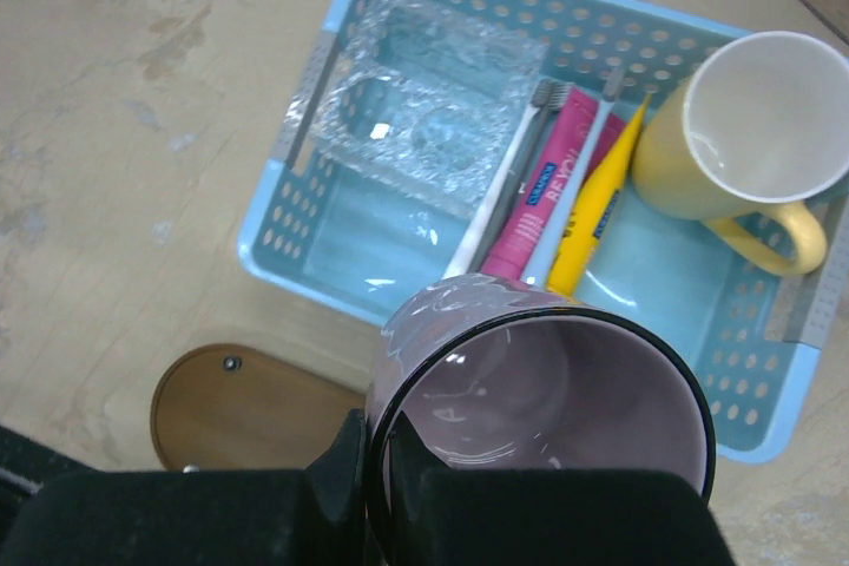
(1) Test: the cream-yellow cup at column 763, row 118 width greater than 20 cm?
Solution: No.
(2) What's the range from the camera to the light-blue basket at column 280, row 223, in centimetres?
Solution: 30 cm.
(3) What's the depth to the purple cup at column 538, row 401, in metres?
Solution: 0.19 m.
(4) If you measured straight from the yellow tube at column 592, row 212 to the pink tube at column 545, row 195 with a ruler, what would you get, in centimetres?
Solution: 3 cm.
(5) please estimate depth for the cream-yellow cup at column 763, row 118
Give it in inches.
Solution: 11 in.
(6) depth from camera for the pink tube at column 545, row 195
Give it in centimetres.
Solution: 32 cm.
